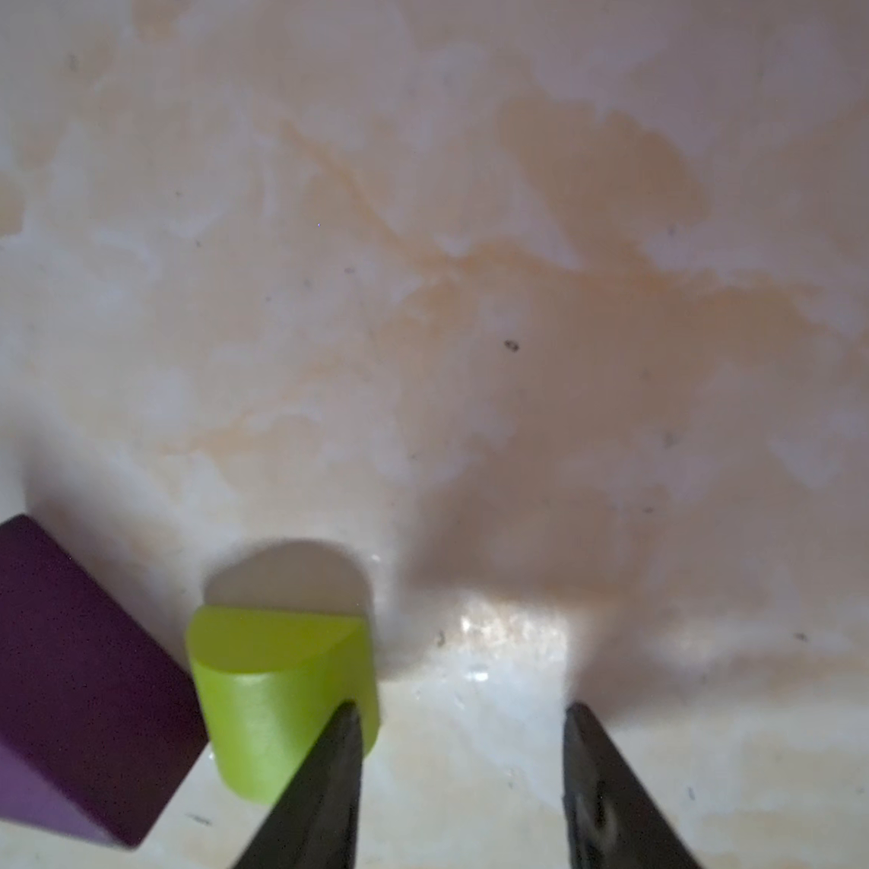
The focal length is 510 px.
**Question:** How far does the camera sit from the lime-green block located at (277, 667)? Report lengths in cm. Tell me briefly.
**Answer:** About 9 centimetres from the camera.

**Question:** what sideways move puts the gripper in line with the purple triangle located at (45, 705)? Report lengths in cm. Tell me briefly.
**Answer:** Best guess: 7 centimetres to the left.

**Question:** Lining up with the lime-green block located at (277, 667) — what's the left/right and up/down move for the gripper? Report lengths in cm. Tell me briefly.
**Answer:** 3 centimetres to the left and 2 centimetres up, then it's aligned.

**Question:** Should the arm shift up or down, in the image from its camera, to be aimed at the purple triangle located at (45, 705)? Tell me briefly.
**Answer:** Direction: up.

